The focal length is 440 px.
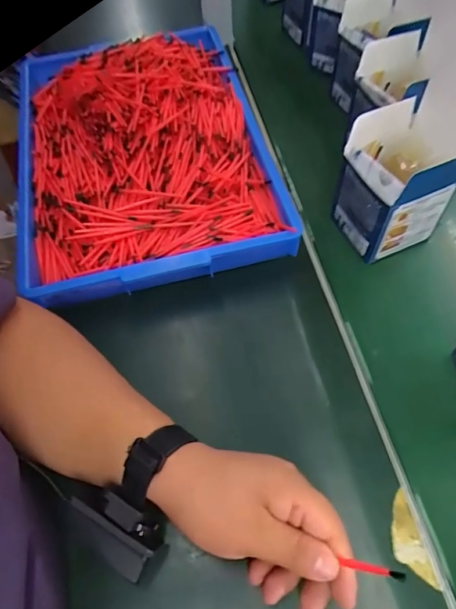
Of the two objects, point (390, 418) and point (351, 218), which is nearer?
point (351, 218)

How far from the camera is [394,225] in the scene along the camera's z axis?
0.43 m

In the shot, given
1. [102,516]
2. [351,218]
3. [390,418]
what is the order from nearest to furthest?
1. [102,516]
2. [351,218]
3. [390,418]

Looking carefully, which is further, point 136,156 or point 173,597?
point 136,156

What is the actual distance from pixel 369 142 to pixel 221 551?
38.4cm

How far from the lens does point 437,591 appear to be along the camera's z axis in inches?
12.60

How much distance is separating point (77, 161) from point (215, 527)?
41.0cm

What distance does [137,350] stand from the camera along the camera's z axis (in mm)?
510

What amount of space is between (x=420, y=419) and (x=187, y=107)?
455mm

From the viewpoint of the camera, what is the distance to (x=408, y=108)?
43.5cm

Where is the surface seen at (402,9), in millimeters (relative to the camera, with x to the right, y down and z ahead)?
(245, -414, 615)

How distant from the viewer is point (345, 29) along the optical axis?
0.58 metres

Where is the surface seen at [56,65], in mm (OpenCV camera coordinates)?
(-238, -332, 608)

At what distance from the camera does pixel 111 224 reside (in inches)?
18.69

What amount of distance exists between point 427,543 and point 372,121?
14.61 inches

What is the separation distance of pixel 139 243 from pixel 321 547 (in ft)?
1.08

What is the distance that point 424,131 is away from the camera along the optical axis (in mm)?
457

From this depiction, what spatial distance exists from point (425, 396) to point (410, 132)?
0.948 feet

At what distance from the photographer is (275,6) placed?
2.435ft

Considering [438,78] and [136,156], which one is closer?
[438,78]

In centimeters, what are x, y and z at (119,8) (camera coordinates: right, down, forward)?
(-23.8, -65.0, 96.2)

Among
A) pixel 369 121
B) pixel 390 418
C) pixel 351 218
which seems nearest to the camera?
pixel 369 121

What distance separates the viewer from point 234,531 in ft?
0.92
